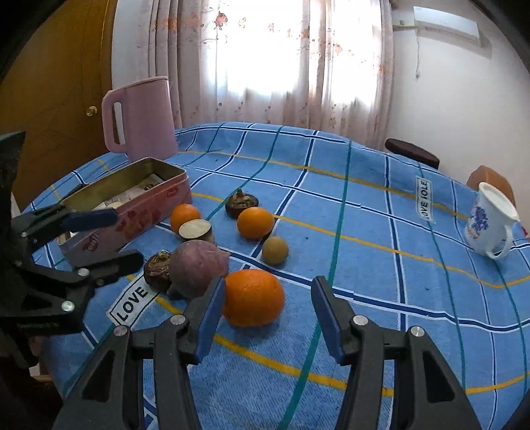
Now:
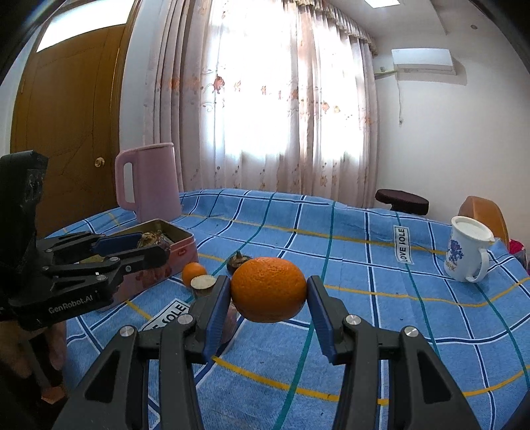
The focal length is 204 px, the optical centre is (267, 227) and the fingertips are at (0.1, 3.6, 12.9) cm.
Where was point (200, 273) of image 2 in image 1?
[192, 217]
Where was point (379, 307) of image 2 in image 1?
[404, 269]
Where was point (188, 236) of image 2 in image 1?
[181, 172]
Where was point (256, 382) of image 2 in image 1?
[258, 365]
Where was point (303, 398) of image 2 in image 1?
[316, 386]
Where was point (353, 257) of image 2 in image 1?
[373, 205]
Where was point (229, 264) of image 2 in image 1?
[227, 205]
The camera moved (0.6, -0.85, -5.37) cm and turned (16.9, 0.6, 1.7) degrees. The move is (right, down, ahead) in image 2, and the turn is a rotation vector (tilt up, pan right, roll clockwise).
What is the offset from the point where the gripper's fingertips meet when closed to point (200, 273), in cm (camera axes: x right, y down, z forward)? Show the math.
Match in image 1: (192, 217)
Lens distortion: too large to triangulate
Depth ≈ 25.8 cm
Right of the camera ≈ -9.0 cm
Down from the camera ≈ 6.1 cm
From the fingertips = (right, down, depth) - fingertips = (-9.0, 6.1, 25.8) - (0.1, 3.6, 12.9) = (-9.1, 2.5, 12.9) cm
Between the fingers? no
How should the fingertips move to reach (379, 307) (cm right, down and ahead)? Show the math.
Match in image 1: (404, 269)
Lens distortion: too large to triangulate
Depth ≈ 21.6 cm
Right of the camera ≈ 14.3 cm
Down from the camera ≈ 10.1 cm
From the fingertips = (right, down, depth) - fingertips = (14.3, 10.1, 21.6) - (0.1, 3.6, 12.9) = (14.2, 6.5, 8.7) cm
Between the fingers? no
